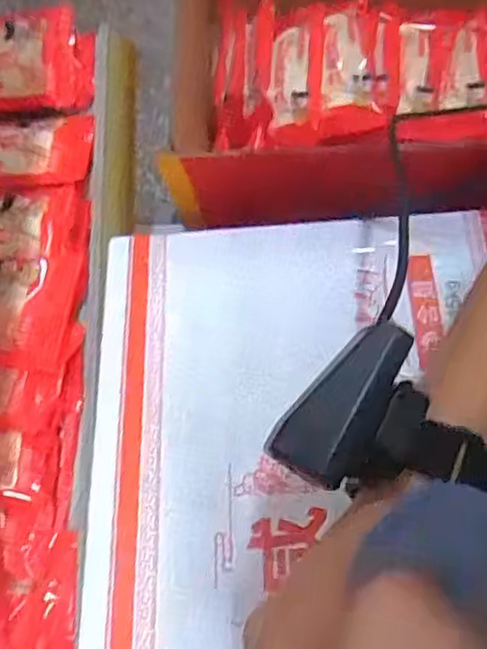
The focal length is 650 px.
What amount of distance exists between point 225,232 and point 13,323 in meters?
0.150

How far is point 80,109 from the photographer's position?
0.543 meters

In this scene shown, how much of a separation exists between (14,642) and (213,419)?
0.541 ft

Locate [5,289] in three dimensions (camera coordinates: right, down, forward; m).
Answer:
(-0.158, -0.025, 0.451)

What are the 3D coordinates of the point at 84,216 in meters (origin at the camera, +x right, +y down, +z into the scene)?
(-0.115, -0.080, 0.483)

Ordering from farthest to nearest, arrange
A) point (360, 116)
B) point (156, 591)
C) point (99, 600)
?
point (360, 116)
point (99, 600)
point (156, 591)

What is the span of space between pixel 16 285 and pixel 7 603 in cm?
19.4

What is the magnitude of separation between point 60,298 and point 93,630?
0.204 metres

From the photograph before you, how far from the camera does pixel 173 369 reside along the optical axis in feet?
1.337

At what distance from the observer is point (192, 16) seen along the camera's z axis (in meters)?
0.760

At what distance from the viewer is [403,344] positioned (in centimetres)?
26.3

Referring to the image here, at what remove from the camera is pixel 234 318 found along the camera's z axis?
0.420 metres

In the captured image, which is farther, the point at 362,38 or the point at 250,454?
the point at 362,38

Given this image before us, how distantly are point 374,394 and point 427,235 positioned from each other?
190mm

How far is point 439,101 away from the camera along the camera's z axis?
25.37 inches

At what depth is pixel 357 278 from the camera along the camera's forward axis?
0.413 m

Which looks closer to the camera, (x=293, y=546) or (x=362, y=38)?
(x=293, y=546)

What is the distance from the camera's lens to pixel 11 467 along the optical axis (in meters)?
0.419

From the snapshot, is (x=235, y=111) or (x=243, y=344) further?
(x=235, y=111)

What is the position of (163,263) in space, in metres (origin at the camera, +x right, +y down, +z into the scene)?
(-0.052, -0.041, 0.436)

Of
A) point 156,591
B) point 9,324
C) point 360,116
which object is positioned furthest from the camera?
point 360,116

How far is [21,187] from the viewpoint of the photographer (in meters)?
0.490
